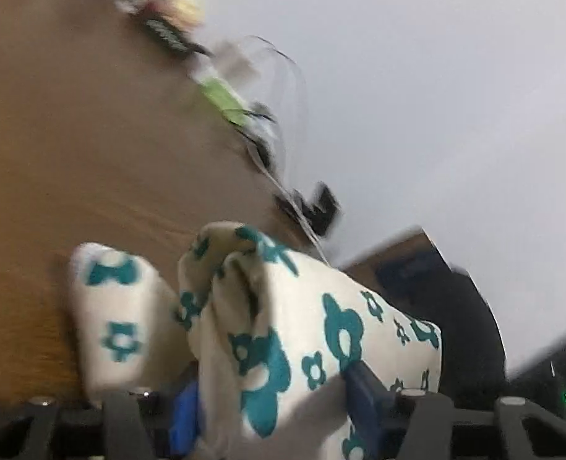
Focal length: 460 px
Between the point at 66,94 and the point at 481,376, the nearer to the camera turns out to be the point at 66,94.
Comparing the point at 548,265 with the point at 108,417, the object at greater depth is the point at 548,265.
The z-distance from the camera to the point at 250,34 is eighty centimetres.
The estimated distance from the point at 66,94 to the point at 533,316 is one hundred twenty-nine centimetres.
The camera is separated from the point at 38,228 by nineteen centimetres.
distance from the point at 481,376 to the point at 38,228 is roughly eighty-nine centimetres
